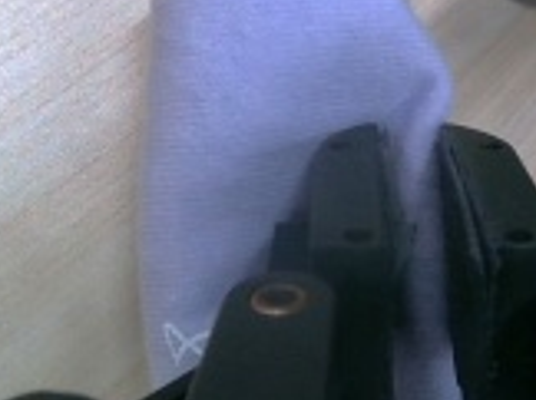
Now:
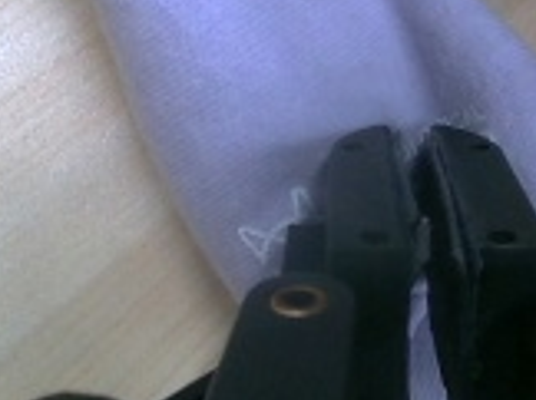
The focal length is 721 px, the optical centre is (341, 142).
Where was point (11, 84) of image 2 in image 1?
[59, 175]
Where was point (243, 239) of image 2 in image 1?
hidden
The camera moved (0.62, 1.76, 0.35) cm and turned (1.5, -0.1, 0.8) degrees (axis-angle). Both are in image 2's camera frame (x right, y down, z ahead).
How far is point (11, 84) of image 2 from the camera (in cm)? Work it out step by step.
Same point in image 1: (59, 175)
Lens distortion: small
With the camera's turn undone = (59, 175) rotated by (-1.5, 0.1, -0.8) degrees = (61, 198)
Parallax in y = 198 − 84 = 114 px
Pixels from centre = 198 − 142 = 56 px
Depth = (focal length × move down − pixels from centre × move ahead) / parallax = (721 × 1.76 − 56 × 0.35) / 114 = (1268.96 − 19.6) / 114 = 1249.36 / 114 = 11.0 cm
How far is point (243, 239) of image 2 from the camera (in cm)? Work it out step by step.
Same point in image 1: hidden, so can't triangulate
Estimated depth ≈ 9.1 cm
